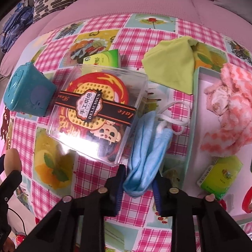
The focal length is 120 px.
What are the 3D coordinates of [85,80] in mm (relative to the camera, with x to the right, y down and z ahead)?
(-46, -52, 123)

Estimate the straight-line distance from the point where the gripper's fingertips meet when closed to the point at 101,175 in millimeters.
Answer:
66

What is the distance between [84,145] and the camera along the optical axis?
4.37 inches

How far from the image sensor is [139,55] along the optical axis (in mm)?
186

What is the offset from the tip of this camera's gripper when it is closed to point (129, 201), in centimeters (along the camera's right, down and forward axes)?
(-1.0, 6.0, 2.3)

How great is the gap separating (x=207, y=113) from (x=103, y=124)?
145mm

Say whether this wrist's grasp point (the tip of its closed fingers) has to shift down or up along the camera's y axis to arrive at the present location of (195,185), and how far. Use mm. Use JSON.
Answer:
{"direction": "down", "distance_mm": 34}

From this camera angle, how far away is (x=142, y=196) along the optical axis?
147 millimetres

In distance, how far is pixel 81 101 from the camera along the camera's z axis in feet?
0.379

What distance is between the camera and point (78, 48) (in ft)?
0.711

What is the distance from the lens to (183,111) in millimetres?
158

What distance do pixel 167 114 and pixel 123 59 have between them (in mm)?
125

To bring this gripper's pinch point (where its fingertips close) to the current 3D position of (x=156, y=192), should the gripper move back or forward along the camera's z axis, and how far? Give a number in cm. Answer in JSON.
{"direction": "back", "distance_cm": 4.4}

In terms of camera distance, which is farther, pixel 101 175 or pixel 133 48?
pixel 133 48

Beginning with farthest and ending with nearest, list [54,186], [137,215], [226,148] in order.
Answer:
1. [54,186]
2. [137,215]
3. [226,148]

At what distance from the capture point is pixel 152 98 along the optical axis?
0.170 meters

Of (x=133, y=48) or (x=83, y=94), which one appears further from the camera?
(x=133, y=48)

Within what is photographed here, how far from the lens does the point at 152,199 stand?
143mm

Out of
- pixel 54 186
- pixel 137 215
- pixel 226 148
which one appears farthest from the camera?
pixel 54 186

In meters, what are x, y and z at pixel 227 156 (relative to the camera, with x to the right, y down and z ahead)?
(0.121, 0.034, 0.102)

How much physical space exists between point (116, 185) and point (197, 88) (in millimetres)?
145

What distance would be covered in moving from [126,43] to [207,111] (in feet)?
0.629

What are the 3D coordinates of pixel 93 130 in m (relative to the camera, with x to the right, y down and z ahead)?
(-0.031, 0.004, 0.110)

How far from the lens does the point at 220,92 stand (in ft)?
0.418

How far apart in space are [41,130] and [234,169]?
332mm

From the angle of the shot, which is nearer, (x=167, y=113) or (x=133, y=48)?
(x=167, y=113)

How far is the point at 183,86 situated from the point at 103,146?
14.4cm
